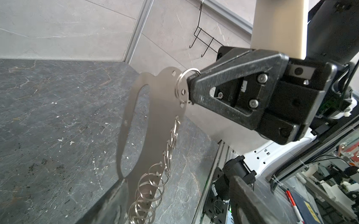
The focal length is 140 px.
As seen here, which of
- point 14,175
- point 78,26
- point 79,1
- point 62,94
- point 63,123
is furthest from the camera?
point 78,26

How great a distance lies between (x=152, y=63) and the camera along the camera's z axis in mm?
847

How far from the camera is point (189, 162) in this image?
53.4cm

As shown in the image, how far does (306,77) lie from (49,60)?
0.730 m

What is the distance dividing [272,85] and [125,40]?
862mm

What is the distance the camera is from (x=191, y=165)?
530 millimetres

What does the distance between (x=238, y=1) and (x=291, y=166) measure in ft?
2.374

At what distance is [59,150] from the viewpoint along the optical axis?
335 millimetres

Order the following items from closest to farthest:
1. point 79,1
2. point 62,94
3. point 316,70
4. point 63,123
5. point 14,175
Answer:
point 316,70, point 14,175, point 63,123, point 62,94, point 79,1

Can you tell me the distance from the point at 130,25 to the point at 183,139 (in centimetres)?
63.7

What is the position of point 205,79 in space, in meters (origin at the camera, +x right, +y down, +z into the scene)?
(0.018, -0.021, 0.097)

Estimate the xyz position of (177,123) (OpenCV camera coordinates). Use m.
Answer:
(-0.002, 0.007, 0.106)

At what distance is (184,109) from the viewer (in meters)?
0.101

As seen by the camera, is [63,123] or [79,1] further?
[79,1]

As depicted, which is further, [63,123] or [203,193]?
[203,193]

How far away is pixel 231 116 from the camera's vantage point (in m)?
0.120

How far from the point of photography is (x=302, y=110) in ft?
0.374

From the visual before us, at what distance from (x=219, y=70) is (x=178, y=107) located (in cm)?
3.8

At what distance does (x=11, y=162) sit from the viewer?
10.96 inches

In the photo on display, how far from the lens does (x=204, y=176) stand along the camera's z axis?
0.526 m

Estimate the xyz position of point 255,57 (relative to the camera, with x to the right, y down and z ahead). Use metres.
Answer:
(0.060, -0.041, 0.110)

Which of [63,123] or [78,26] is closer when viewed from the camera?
[63,123]

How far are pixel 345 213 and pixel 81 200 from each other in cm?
142.8
